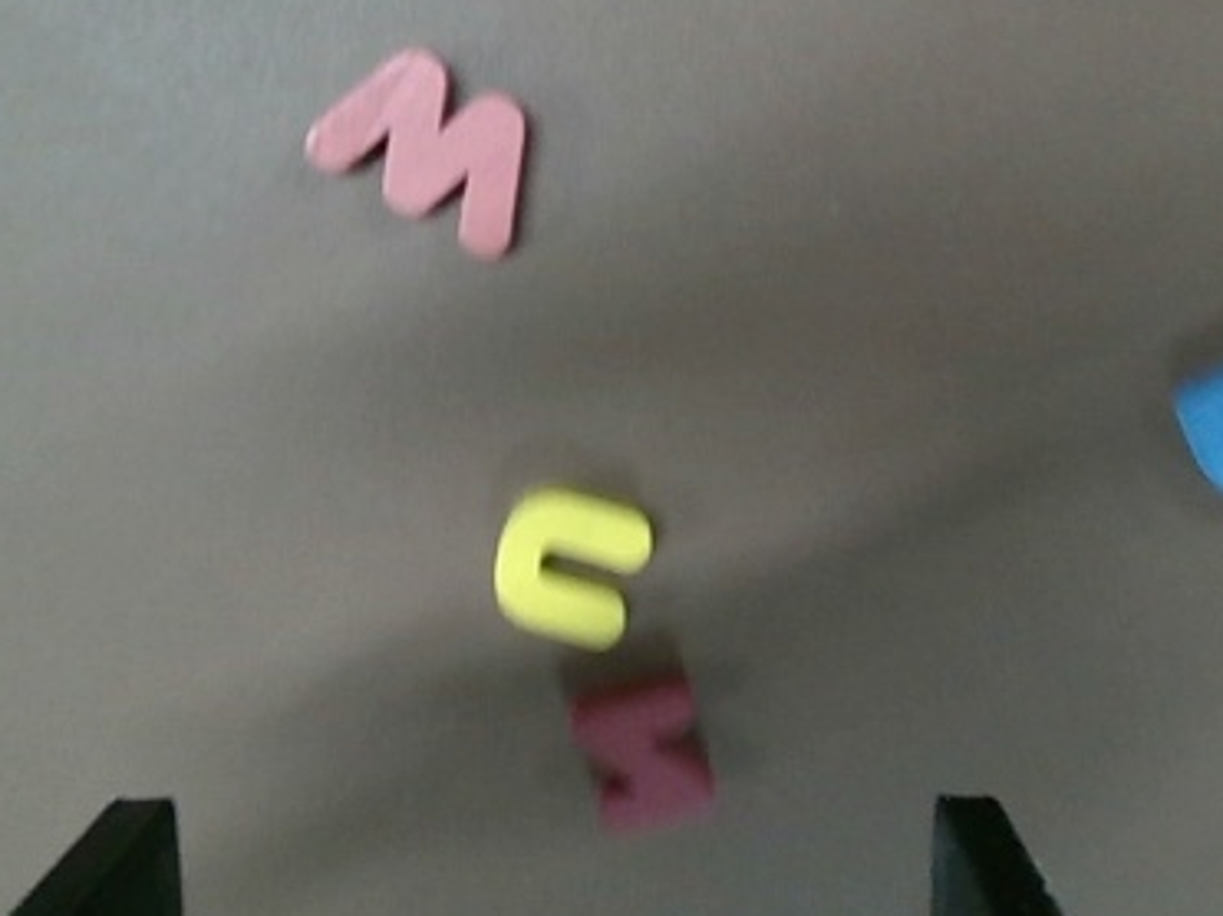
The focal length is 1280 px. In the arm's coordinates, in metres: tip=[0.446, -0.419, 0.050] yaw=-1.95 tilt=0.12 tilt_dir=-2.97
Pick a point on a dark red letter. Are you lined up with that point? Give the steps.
Dark red letter: at (641, 743)
Where the gripper would land: (558, 632)
Gap right in the picture: about 0.014 m
Gap up in the picture: about -0.019 m
Picture right, in the arm's axes = (cos(yaw), sin(yaw)) = (cos(-1.95), sin(-1.95)) = (-0.370, -0.929)
Picture up, in the arm's axes = (-sin(yaw), cos(yaw)) = (0.929, -0.370)
Move = gap right * picture right + gap up * picture up = 0.014 * (-0.370, -0.929) + (-0.019) * (0.929, -0.370) = (-0.023, -0.006) m
Goal = tip + move = (0.446, -0.419) + (-0.023, -0.006) = (0.423, -0.425) m
Length of the move = sqrt((-0.023)^2 + (-0.006)^2) = 0.024 m
Lined up (within 0.02 m)? 0.024 >= 0.02, so no
